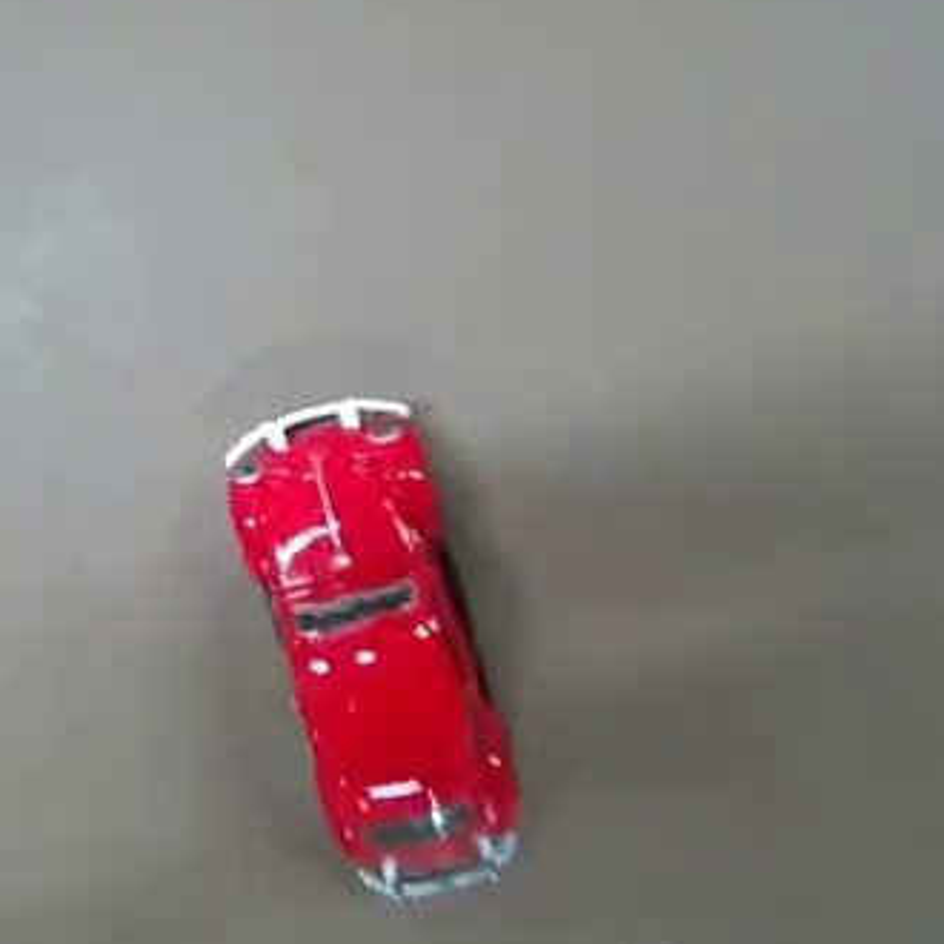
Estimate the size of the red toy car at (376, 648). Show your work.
Physical size ≈ 11.5 cm
Endpoints: (306, 411), (448, 888)
Size in pixels = √((448 - 306)² + (888 - 411)²) = 498 px
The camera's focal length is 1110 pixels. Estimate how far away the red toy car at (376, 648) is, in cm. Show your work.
Depth = focal length · physical size / size in pixels = 1110 · 11.5 / 498 = 25.6 cm
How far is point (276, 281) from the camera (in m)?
0.251
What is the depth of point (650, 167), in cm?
24.3
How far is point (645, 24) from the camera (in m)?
0.237
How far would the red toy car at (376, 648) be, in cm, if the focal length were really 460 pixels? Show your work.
Depth = focal length · physical size / size in pixels = 460 · 11.5 / 498 = 10.6 cm
